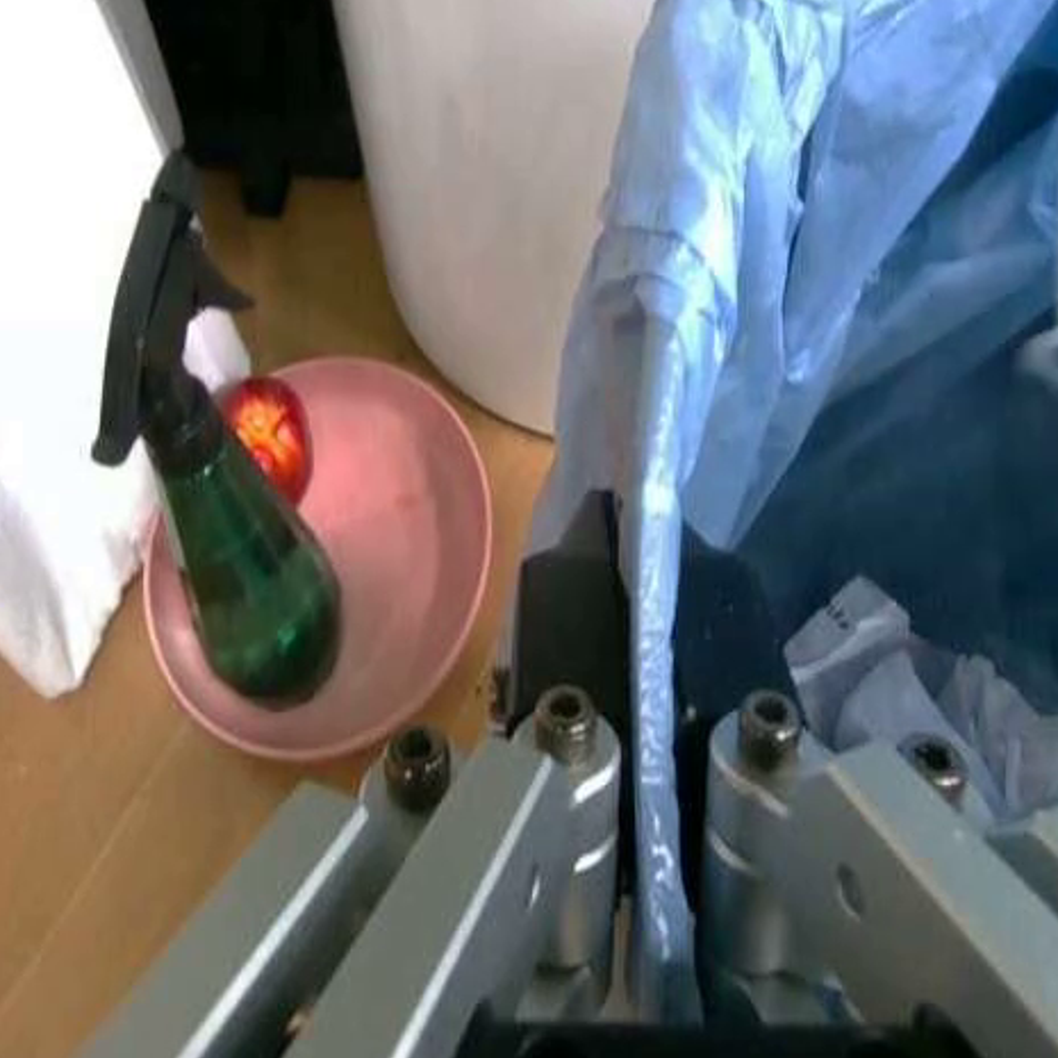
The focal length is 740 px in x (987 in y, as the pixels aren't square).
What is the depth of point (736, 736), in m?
0.092
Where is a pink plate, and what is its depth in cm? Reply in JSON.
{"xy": [394, 501], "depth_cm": 52.8}
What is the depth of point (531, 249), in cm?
45.8
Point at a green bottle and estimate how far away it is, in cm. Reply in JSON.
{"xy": [262, 588], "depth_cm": 40.4}
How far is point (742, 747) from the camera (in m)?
0.091
